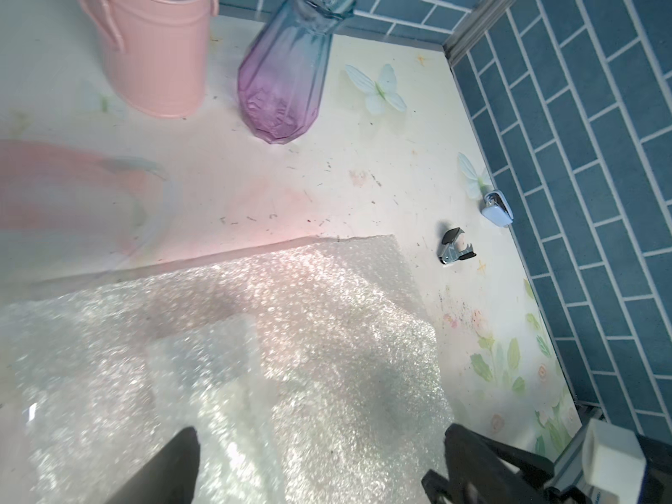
* **measured depth of the spot at (414, 456):** 32.9 centimetres.
* **measured depth of the spot at (459, 324):** 42.5 centimetres.
* **measured depth of the spot at (370, 244):** 36.9 centimetres.
* **measured depth of the spot at (282, 283):** 30.1 centimetres.
* **measured depth of the spot at (29, 206):** 21.6 centimetres.
* **measured depth of the spot at (560, 102):** 51.6 centimetres.
* **Distance (the spot at (282, 283), the spot at (414, 456)):** 24.9 centimetres.
* **lens-to-spot at (181, 423) distance:** 22.6 centimetres.
